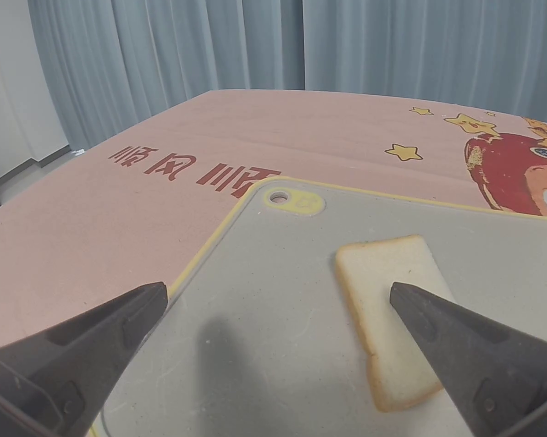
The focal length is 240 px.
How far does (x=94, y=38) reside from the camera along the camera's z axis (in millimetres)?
1115

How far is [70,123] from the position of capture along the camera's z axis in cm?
201.8

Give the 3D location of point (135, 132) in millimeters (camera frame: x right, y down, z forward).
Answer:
(-224, -130, 334)

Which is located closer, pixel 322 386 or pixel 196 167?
pixel 322 386

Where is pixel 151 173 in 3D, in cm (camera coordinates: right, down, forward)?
(-12.6, -4.2, 22.6)

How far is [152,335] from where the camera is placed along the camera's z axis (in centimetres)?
10.6

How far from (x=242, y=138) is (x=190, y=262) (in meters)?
0.181

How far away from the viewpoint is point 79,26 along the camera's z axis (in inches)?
42.88

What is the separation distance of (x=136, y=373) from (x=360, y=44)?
962 mm

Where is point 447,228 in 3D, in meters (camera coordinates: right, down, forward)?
(0.112, 0.011, 0.134)

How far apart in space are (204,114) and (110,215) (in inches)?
10.04

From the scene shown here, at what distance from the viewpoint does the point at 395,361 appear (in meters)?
0.086

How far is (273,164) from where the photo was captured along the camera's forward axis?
21.9 cm

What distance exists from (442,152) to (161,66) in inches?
56.14

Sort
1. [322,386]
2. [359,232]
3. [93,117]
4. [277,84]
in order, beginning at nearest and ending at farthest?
[322,386] < [359,232] < [277,84] < [93,117]

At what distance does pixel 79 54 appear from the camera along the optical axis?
1.281m

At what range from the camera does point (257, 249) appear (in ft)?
0.468

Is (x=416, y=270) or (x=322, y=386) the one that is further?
(x=416, y=270)

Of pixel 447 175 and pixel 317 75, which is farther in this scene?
pixel 317 75

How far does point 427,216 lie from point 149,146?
12.34 inches

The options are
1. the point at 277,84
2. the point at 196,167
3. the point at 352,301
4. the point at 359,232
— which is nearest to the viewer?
the point at 352,301

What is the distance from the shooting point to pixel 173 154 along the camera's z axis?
0.258 meters

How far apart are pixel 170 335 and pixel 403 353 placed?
0.103 metres
